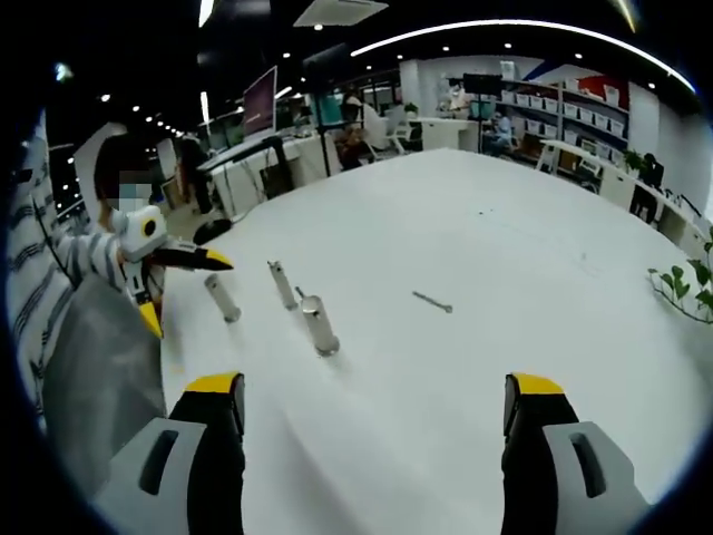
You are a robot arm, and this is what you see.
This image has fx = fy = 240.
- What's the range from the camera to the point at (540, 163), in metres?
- 2.039 m.
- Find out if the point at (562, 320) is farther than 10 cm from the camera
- Yes.
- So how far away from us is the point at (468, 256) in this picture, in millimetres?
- 317 mm.
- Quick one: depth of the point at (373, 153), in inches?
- 84.9 in.
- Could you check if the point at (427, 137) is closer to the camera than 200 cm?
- No.
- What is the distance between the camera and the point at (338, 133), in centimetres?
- 203.1 cm.
